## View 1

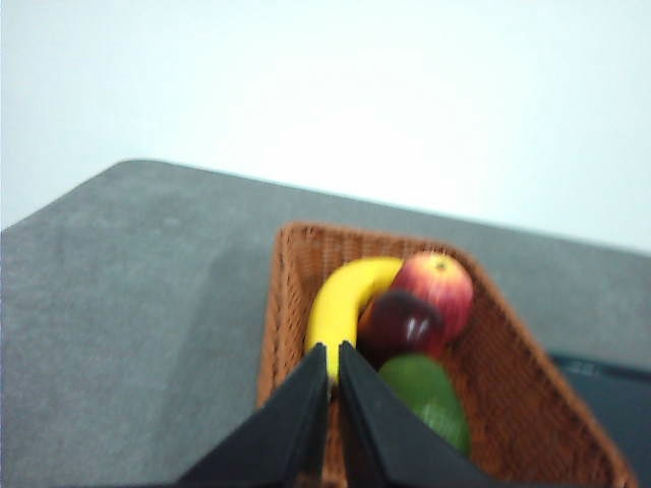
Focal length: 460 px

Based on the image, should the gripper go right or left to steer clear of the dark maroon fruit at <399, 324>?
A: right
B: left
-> B
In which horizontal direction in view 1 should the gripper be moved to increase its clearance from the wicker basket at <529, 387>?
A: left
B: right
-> A
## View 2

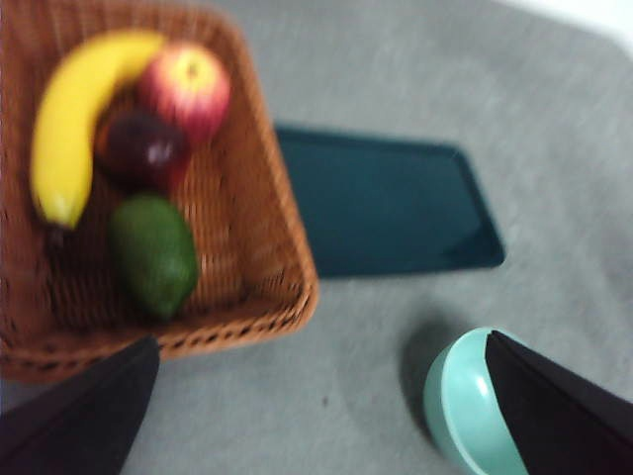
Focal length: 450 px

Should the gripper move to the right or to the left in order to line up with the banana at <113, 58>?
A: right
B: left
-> B
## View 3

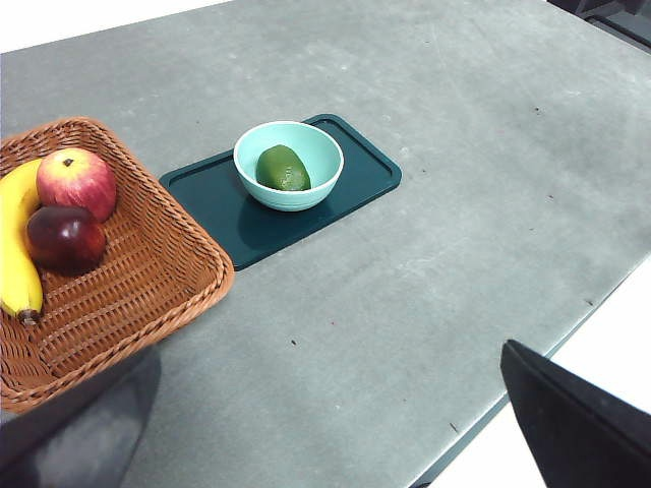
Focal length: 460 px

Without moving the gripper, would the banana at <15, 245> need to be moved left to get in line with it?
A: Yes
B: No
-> B
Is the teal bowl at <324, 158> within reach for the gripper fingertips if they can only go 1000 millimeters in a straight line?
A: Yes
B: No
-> A
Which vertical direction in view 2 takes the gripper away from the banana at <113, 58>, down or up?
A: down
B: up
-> A
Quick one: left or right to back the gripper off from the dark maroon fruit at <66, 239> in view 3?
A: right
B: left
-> A
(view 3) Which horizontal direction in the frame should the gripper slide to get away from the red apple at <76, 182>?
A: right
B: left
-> A
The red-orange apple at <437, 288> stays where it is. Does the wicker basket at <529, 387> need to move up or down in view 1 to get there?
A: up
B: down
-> A
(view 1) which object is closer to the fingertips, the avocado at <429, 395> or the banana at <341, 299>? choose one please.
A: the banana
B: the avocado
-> B
